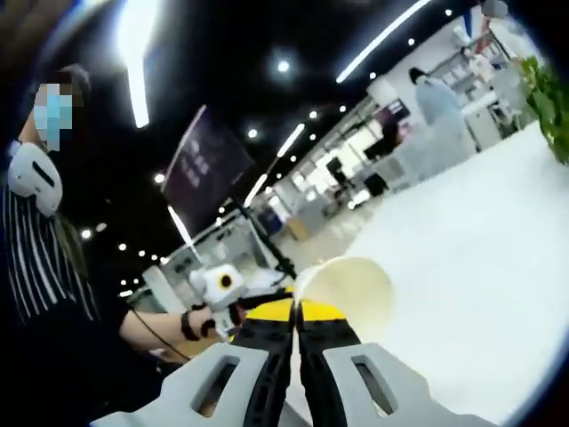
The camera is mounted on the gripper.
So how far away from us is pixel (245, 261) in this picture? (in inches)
approx. 230.8 inches
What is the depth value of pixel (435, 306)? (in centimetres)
approx. 27.9 centimetres
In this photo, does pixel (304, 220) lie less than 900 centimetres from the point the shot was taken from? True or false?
true
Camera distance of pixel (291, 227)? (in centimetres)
approx. 542.1 centimetres
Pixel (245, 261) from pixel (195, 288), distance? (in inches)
approx. 233.1 inches
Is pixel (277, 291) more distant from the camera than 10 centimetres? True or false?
true
